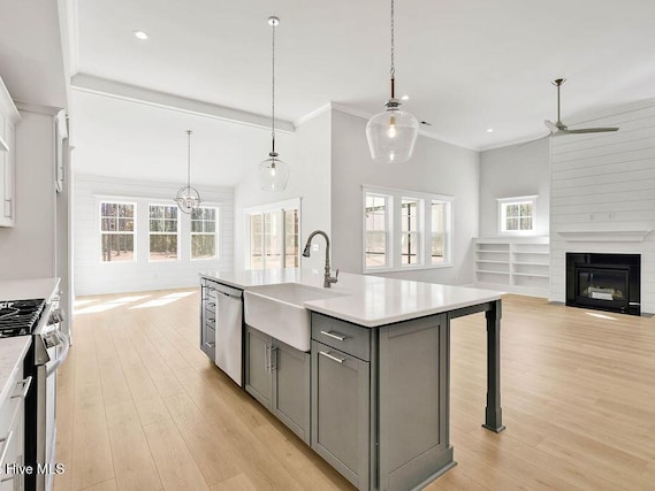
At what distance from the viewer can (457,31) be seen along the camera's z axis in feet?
12.5

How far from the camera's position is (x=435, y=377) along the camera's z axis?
1.88 m

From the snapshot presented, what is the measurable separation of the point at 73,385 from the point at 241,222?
6509 mm

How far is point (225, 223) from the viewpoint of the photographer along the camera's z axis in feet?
31.5

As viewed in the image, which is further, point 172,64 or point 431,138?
point 431,138

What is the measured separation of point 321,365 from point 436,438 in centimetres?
74

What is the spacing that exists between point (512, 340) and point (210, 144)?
20.8 ft

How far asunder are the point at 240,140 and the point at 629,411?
22.6 feet

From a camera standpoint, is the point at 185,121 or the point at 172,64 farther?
the point at 185,121

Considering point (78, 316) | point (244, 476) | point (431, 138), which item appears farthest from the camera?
point (431, 138)

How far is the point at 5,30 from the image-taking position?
2.25 metres

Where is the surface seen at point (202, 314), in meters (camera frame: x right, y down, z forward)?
(-1.32, 0.72, 3.66)

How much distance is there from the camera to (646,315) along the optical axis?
561cm

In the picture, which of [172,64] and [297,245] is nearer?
[172,64]

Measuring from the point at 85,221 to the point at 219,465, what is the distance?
775 cm

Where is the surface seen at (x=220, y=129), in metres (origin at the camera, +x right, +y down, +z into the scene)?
(-2.01, -2.18, 6.55)

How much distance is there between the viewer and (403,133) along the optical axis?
8.55 ft

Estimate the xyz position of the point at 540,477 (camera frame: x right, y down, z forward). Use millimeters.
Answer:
(1137, 1242, 1878)

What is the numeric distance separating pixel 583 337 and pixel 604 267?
247cm

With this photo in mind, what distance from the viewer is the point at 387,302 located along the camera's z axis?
6.45ft

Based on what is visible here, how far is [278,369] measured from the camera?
2332mm

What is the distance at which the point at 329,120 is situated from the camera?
577 cm

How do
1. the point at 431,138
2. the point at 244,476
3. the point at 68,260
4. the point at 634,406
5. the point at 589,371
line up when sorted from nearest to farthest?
the point at 244,476
the point at 634,406
the point at 589,371
the point at 68,260
the point at 431,138
